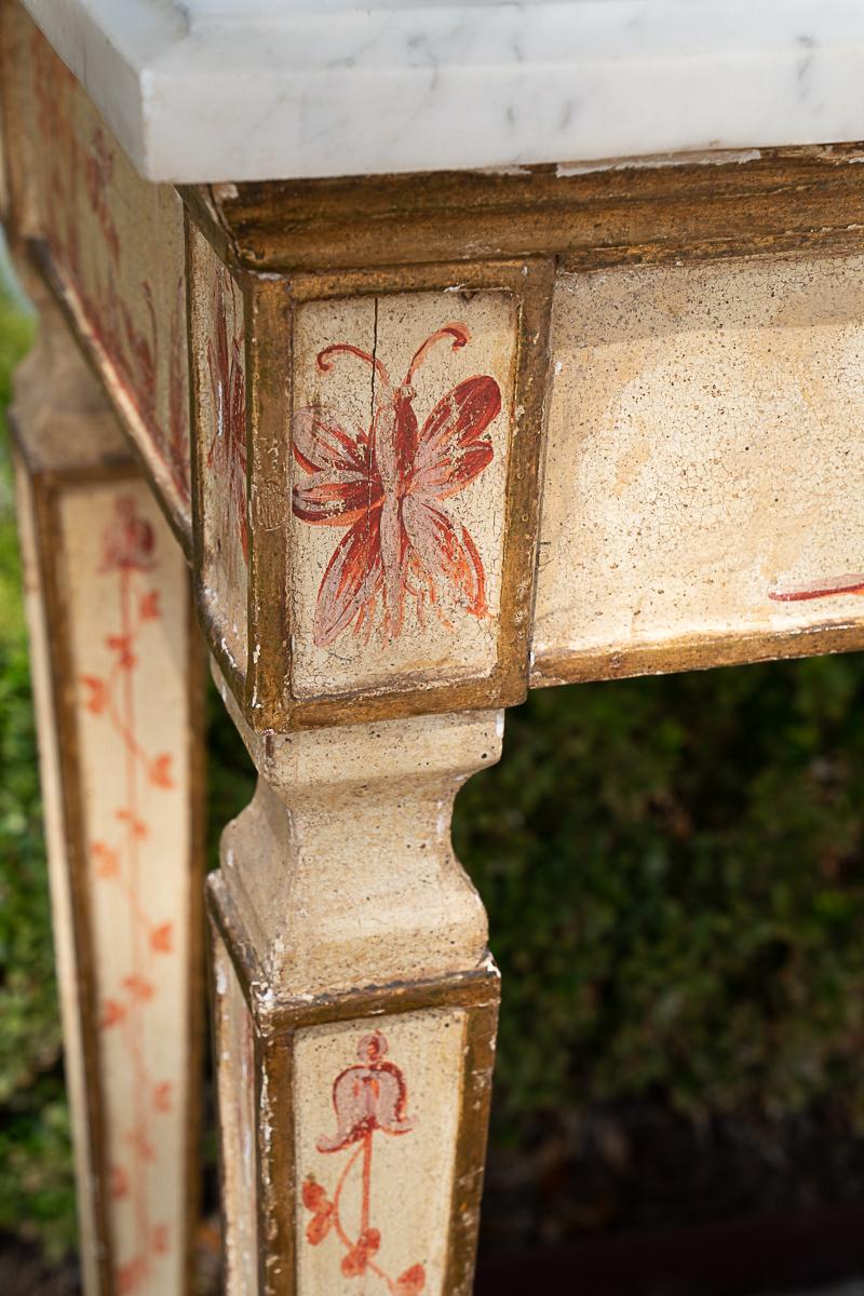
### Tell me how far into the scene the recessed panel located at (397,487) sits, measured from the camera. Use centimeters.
Close to 71.1 cm.

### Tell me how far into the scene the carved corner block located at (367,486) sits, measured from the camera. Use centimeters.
Close to 70.7 cm.

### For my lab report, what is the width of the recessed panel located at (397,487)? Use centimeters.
I'd say 5.9 cm.

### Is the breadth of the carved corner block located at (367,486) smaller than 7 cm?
no

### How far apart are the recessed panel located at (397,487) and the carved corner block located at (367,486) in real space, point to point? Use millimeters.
About 9 mm apart.

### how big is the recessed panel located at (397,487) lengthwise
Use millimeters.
Around 110 mm, longest side.

